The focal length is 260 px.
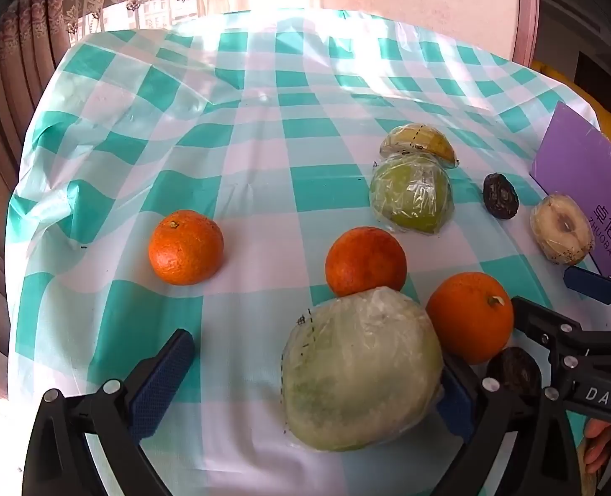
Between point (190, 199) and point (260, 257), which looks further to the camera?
point (190, 199)

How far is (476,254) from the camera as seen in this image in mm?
148

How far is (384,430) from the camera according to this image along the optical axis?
0.063 metres

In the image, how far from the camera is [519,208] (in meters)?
0.185

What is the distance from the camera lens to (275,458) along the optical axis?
7.7 cm

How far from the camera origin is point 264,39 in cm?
39.2

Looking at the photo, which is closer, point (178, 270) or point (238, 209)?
point (178, 270)

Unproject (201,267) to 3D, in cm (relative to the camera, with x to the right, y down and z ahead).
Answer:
(-5.1, 0.9, 11.9)

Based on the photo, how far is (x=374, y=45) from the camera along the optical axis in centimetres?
41.8

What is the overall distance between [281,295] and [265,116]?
9.66 inches

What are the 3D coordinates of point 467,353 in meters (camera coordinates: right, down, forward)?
(0.068, 0.043, 0.085)

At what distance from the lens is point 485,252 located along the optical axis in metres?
0.149

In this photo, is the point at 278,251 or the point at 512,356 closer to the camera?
the point at 512,356

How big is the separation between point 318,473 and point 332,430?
0.034 m

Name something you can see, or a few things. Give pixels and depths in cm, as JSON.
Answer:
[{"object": "wrapped pale green half fruit", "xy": [361, 369], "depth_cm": 7.4}]

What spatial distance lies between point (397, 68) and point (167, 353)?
61.0 cm

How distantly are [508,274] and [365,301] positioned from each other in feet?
0.409

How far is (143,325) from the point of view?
0.104m
